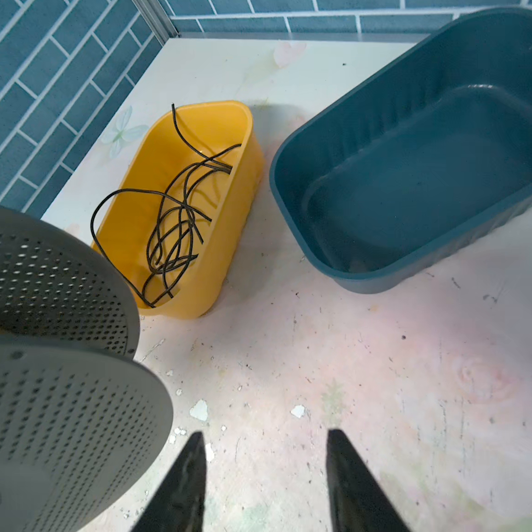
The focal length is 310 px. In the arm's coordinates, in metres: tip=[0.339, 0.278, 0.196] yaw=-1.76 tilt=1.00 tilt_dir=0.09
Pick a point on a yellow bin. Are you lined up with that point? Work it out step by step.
Yellow bin: at (213, 125)
Spot straight below the gripper: (352, 443)
Error right in the picture ≈ -0.120 m
Error up in the picture ≈ 0.339 m
Picture right, in the arm's axes = (cos(yaw), sin(yaw)) = (cos(-1.76), sin(-1.76)) = (-0.188, -0.982)
Picture up, in the arm's axes = (-sin(yaw), cos(yaw)) = (0.982, -0.188)
Move = error right × picture right + error up × picture up = -0.120 × (-0.188, -0.982) + 0.339 × (0.982, -0.188) = (0.355, 0.054) m
New position = tip + move = (0.339, 0.278) + (0.355, 0.054) = (0.694, 0.332) m
Length of the move = √(0.355² + 0.054²) = 0.359 m
Lined up (within 0.02 m)? 0.359 ≥ 0.02, so no
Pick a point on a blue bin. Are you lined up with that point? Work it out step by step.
Blue bin: at (480, 123)
Spot straight below the gripper: (352, 443)
Error right in the picture ≈ 0.155 m
Error up in the picture ≈ 0.251 m
Picture right, in the arm's axes = (cos(yaw), sin(yaw)) = (cos(-1.76), sin(-1.76)) = (-0.188, -0.982)
Picture up, in the arm's axes = (-sin(yaw), cos(yaw)) = (0.982, -0.188)
Move = error right × picture right + error up × picture up = 0.155 × (-0.188, -0.982) + 0.251 × (0.982, -0.188) = (0.217, -0.199) m
New position = tip + move = (0.339, 0.278) + (0.217, -0.199) = (0.556, 0.079) m
Length of the move = √(0.217² + (-0.199)²) = 0.294 m
Lined up (within 0.02 m)? 0.294 ≥ 0.02, so no
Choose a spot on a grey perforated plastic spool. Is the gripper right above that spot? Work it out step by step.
Grey perforated plastic spool: at (20, 278)
Spot straight below the gripper: (352, 443)
Error right in the picture ≈ -0.101 m
Error up in the picture ≈ 0.061 m
Picture right, in the arm's axes = (cos(yaw), sin(yaw)) = (cos(-1.76), sin(-1.76)) = (-0.188, -0.982)
Picture up, in the arm's axes = (-sin(yaw), cos(yaw)) = (0.982, -0.188)
Move = error right × picture right + error up × picture up = -0.101 × (-0.188, -0.982) + 0.061 × (0.982, -0.188) = (0.079, 0.088) m
New position = tip + move = (0.339, 0.278) + (0.079, 0.088) = (0.418, 0.366) m
Length of the move = √(0.079² + 0.088²) = 0.118 m
Lined up (within 0.02 m)? 0.118 ≥ 0.02, so no
